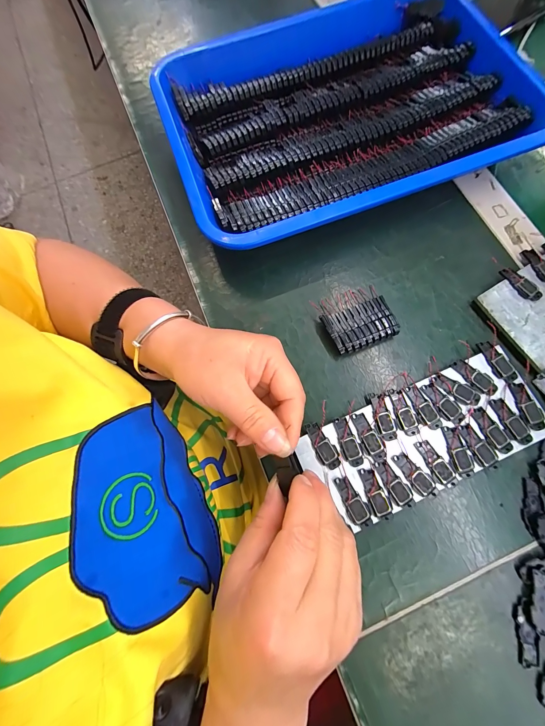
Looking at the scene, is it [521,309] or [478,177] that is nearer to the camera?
[521,309]

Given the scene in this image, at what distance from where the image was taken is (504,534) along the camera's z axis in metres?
0.217

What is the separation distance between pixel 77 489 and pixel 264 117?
36.0 cm

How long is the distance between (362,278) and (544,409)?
0.187 metres

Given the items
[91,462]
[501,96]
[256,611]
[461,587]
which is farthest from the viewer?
[501,96]

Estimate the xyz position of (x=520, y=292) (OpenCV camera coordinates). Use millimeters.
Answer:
(225, -65, 243)

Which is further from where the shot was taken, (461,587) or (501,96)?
(501,96)

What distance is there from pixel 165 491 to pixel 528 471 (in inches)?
10.89

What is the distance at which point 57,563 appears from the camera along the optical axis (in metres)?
0.174

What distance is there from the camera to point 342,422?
0.784 ft

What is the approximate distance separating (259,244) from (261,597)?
9.21 inches

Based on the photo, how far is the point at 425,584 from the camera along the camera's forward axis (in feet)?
0.708

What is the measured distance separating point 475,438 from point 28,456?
30.2 centimetres

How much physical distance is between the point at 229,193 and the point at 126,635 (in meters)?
0.333

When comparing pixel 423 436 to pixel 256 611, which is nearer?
pixel 256 611

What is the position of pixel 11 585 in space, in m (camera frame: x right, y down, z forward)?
(-0.130, 0.110, 0.162)

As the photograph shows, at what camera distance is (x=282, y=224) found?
239 mm

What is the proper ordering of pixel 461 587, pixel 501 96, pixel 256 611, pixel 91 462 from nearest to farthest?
pixel 256 611, pixel 91 462, pixel 461 587, pixel 501 96

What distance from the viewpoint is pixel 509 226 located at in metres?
0.267

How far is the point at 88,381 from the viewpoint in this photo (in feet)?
0.649

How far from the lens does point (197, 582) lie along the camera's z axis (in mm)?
204

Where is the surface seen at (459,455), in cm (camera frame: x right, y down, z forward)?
(14.7, 7.0, 22.2)

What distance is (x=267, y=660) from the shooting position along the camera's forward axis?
132 mm
